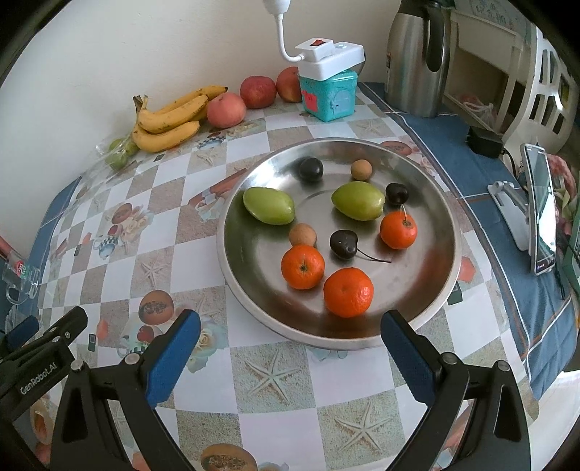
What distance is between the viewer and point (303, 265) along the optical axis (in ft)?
0.58

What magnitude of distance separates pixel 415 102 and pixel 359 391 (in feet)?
1.54

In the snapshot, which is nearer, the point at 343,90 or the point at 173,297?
the point at 173,297

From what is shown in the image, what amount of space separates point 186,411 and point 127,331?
0.383ft

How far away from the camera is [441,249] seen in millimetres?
177

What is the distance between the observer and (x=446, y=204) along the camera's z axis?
0.18 m

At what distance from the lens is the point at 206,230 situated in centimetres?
24.7

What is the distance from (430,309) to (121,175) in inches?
21.41

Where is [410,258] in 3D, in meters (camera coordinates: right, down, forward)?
(0.119, 0.009, 0.195)

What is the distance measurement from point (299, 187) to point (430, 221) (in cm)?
15.4

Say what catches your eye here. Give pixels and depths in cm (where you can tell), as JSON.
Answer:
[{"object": "table", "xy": [276, 377], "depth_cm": 16.3}, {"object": "steel thermos", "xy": [415, 58]}, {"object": "teal box", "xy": [328, 95], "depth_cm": 27.5}, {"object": "dark plum", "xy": [311, 169], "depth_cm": 24.3}]

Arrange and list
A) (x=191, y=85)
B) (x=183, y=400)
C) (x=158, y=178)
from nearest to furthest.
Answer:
1. (x=183, y=400)
2. (x=158, y=178)
3. (x=191, y=85)

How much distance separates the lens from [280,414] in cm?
14.6

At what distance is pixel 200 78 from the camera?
0.36m

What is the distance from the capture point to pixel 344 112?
0.32m

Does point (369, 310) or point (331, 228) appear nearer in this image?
point (369, 310)

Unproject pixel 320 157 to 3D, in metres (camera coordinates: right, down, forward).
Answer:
(0.039, -0.113, 0.257)

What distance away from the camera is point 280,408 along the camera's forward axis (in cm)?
14.9
